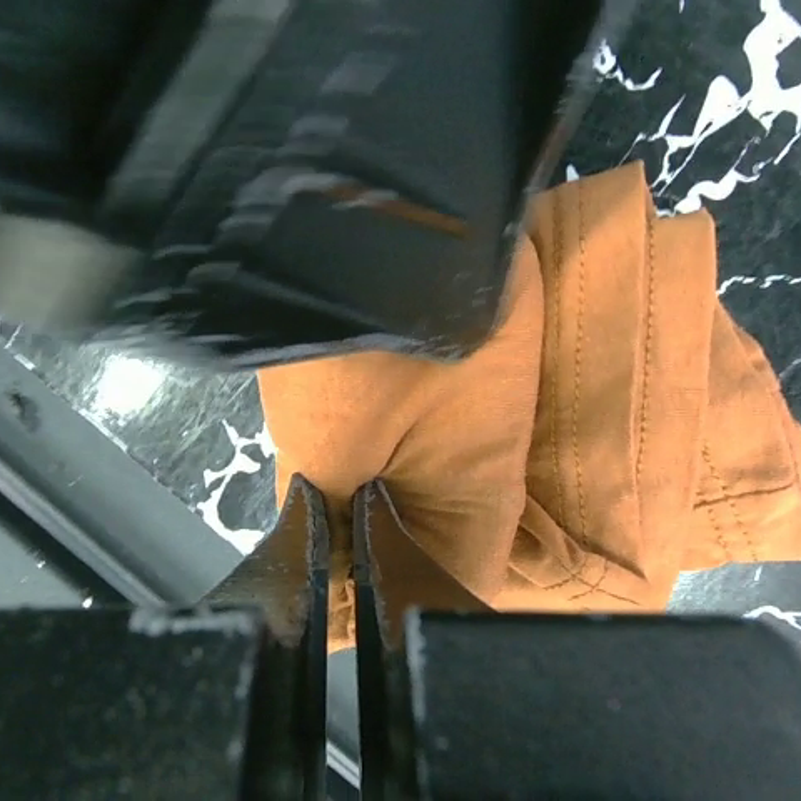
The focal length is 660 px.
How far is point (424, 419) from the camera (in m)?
0.125
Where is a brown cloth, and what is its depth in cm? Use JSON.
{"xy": [614, 449], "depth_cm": 13.1}
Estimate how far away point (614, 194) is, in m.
0.128
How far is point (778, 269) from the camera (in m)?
0.145
